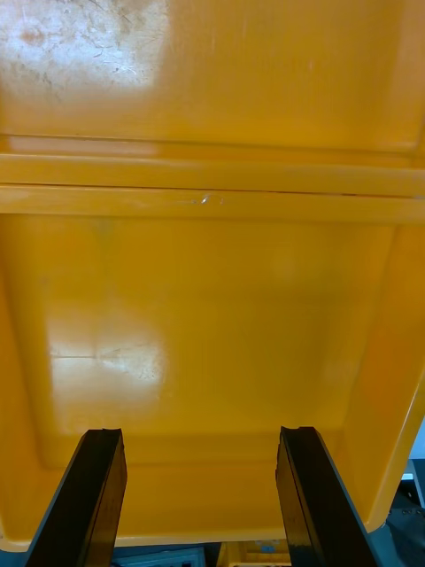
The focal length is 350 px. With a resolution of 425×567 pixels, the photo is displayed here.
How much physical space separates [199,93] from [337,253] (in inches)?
6.09

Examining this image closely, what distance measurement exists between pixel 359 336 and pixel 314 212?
0.532 feet

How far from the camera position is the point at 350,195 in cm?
18.7

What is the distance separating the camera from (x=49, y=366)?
29.5 centimetres

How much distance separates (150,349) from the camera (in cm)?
29.4

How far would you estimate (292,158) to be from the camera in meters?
0.238

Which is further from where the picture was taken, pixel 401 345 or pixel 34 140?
pixel 401 345

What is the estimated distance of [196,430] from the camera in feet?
1.096

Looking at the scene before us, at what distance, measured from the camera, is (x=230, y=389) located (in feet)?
1.040

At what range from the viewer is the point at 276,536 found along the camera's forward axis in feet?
0.994

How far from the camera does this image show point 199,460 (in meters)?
0.349

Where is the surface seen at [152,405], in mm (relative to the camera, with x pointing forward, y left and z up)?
(319, 47, -120)

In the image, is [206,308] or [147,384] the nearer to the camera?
[206,308]

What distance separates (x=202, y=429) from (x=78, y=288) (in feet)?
0.592

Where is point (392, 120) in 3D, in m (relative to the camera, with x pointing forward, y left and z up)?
(0.235, -0.129, 0.106)

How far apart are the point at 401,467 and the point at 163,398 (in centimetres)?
20.7

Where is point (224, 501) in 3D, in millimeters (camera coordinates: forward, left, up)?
(321, -19, -212)

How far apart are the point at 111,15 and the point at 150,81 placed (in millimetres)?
40

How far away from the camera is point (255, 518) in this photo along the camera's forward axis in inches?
12.23

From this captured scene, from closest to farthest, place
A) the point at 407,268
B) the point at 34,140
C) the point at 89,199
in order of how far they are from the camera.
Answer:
1. the point at 89,199
2. the point at 34,140
3. the point at 407,268

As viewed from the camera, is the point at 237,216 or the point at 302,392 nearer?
the point at 237,216

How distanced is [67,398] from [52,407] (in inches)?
0.75

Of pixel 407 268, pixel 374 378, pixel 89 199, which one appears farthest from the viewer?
pixel 374 378
